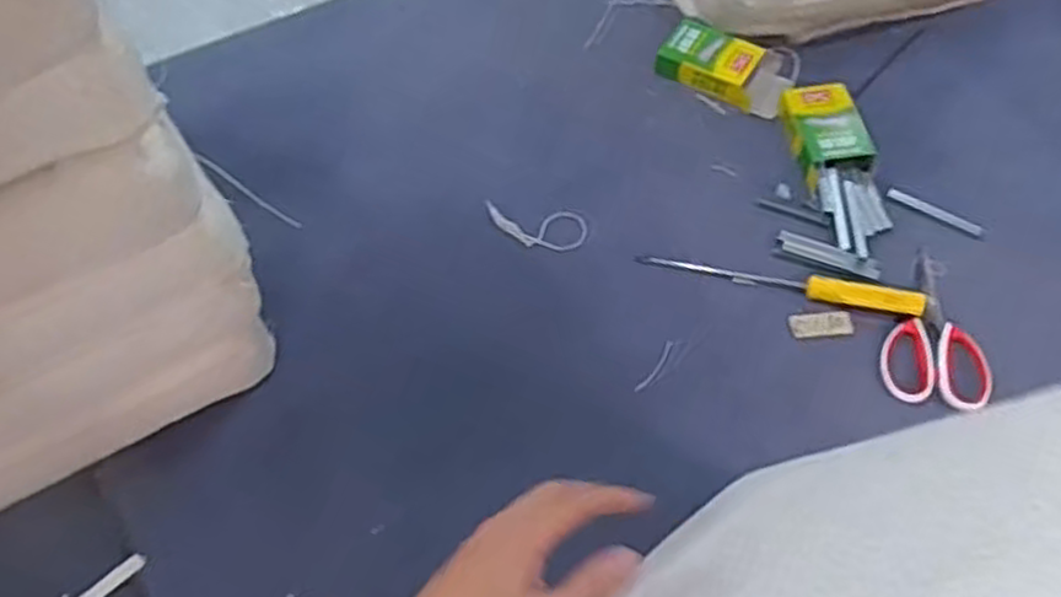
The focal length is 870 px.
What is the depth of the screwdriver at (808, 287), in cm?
89.2
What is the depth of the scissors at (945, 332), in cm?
86.8
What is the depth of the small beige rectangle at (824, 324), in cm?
88.0
